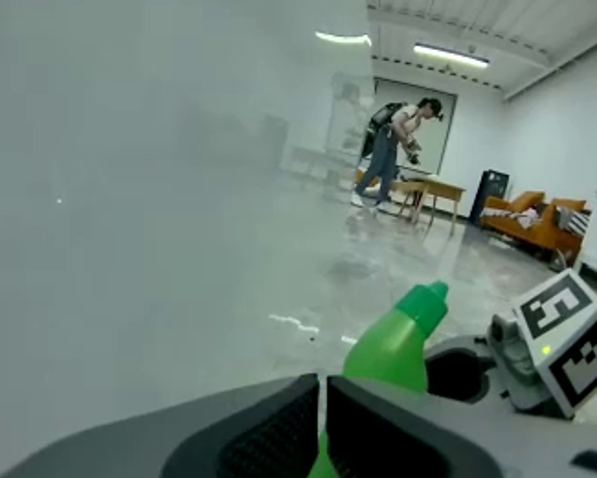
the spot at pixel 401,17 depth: 11.1 ft.
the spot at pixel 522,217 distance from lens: 8.2 ft.
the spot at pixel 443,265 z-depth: 4.0 ft.
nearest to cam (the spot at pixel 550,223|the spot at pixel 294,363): The spot at pixel 294,363.
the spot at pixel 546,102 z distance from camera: 10.4 ft.
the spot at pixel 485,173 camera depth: 14.4 ft.
